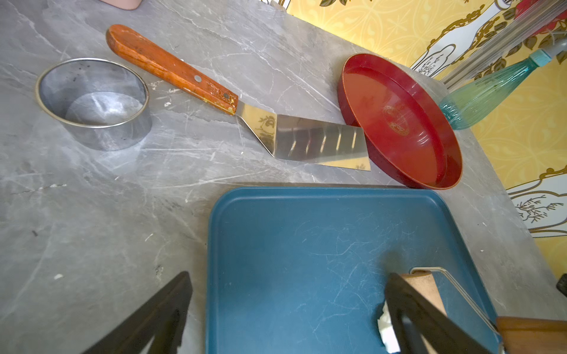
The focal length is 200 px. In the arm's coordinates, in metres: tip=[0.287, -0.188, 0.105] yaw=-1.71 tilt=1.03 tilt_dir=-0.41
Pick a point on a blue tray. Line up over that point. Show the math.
Blue tray: pixel (308, 248)
Where the gripper would land: (240, 284)
Error right in the picture ≈ 0.070 m
Error up in the picture ≈ 0.033 m
Picture right, in the arm's axes = (cos(yaw), sin(yaw)) = (cos(-1.71), sin(-1.71)) = (-0.139, -0.990)
Picture up, in the arm's axes = (-sin(yaw), cos(yaw)) = (0.990, -0.139)
Move = error right × picture right + error up × picture up = 0.070 × (-0.139, -0.990) + 0.033 × (0.990, -0.139) = (0.023, -0.074) m
New position = tip + move = (0.287, -0.188) + (0.023, -0.074) = (0.310, -0.262) m
Length of the move = √(0.023² + (-0.074)²) = 0.077 m
Already lined up (within 0.02 m)? 0.077 ≥ 0.02, so no
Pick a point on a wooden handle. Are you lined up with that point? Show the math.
Wooden handle: pixel (133, 47)
Where the gripper would land: (240, 284)
Error right in the picture ≈ -0.122 m
Error up in the picture ≈ 0.167 m
Picture right, in the arm's axes = (cos(yaw), sin(yaw)) = (cos(-1.71), sin(-1.71)) = (-0.139, -0.990)
Picture up, in the arm's axes = (-sin(yaw), cos(yaw)) = (0.990, -0.139)
Move = error right × picture right + error up × picture up = -0.122 × (-0.139, -0.990) + 0.167 × (0.990, -0.139) = (0.182, 0.098) m
New position = tip + move = (0.287, -0.188) + (0.182, 0.098) = (0.469, -0.090) m
Length of the move = √(0.182² + 0.098²) = 0.207 m
Lined up (within 0.02 m)? 0.207 ≥ 0.02, so no
